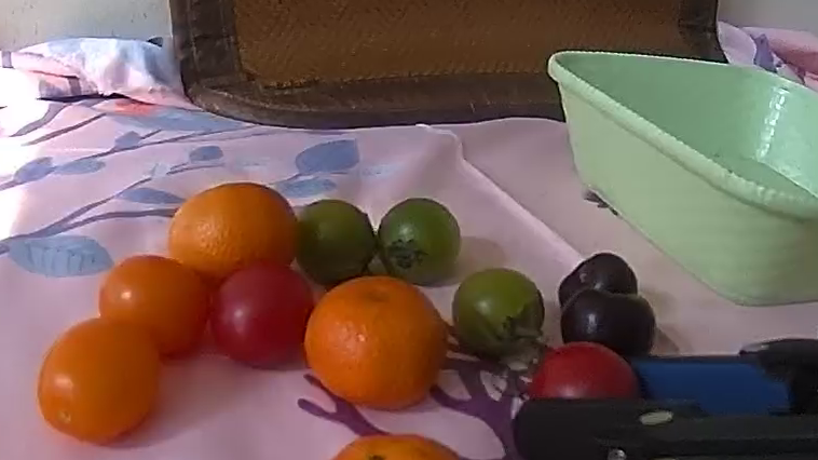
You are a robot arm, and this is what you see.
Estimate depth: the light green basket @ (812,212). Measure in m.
0.244
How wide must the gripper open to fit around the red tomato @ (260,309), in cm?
2.6
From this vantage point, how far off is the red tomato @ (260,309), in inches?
8.6
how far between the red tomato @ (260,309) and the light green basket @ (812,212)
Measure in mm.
181
